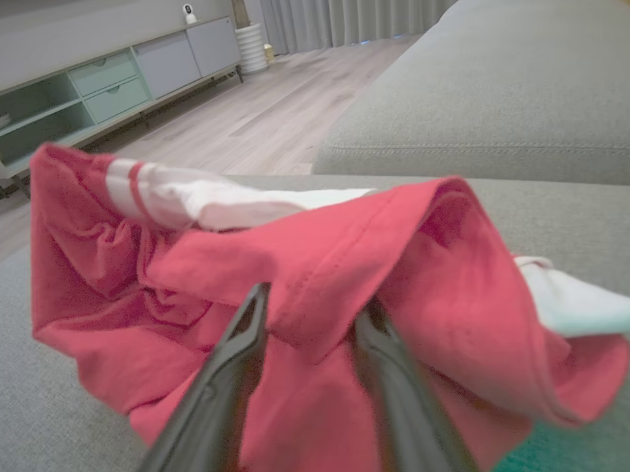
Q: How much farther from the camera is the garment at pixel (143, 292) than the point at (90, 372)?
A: About 29 mm.
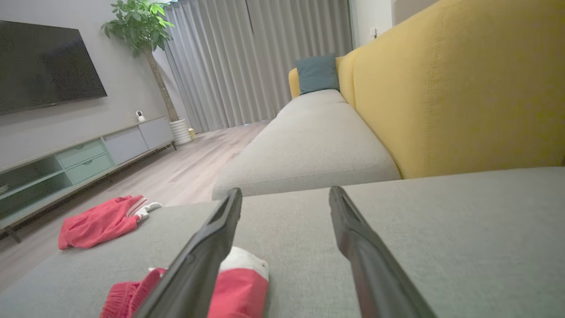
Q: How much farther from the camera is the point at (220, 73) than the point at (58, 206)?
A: About 1632 mm.
